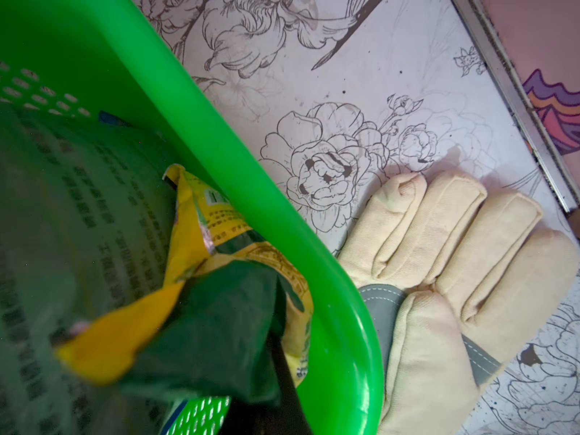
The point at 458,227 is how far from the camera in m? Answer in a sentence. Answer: The depth is 0.184 meters.
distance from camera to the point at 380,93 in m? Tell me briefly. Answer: Estimated at 0.188 meters.
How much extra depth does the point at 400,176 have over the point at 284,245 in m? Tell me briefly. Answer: Around 0.078 meters deeper.
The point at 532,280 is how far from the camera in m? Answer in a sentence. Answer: It's 0.180 meters away.
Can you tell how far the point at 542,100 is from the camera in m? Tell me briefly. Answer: 0.232 meters.
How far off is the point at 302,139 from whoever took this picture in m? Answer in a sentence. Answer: It's 0.188 meters away.
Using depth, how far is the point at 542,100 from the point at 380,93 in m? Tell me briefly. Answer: Approximately 0.155 meters.
